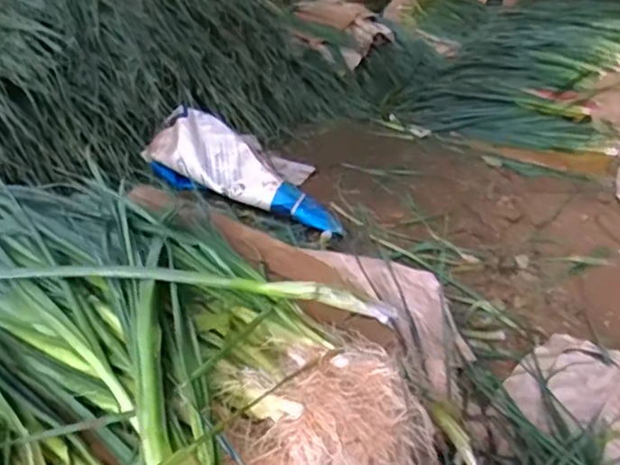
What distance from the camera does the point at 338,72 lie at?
8.716ft

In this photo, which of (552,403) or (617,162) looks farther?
(617,162)

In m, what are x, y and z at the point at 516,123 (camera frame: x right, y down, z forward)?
(0.821, -0.434, 2.505)

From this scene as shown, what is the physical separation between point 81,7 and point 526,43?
182.8 cm

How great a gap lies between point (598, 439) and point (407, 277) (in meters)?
0.446

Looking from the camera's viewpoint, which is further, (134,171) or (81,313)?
(134,171)

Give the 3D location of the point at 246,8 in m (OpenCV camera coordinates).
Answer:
(-0.203, -0.719, 2.021)

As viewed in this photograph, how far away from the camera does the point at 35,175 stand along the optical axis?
4.746 feet

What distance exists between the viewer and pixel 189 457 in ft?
1.484

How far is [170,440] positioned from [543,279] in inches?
52.54

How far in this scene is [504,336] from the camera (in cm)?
136.1

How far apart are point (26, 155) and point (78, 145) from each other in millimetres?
191

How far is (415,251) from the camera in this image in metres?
1.597

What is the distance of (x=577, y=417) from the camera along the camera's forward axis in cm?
115.3

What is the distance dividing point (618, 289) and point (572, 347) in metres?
0.363

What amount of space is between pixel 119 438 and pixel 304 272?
39.9cm

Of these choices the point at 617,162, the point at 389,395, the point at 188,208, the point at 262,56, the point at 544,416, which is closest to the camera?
the point at 389,395

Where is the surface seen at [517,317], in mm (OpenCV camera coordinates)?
(473, 193, 1437)

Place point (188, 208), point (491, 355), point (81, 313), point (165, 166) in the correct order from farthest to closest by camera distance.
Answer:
point (165, 166)
point (491, 355)
point (188, 208)
point (81, 313)

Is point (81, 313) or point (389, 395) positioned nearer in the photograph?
point (389, 395)

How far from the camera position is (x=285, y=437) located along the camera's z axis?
19.49 inches

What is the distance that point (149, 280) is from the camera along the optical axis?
61.0 cm

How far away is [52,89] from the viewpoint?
1489 mm
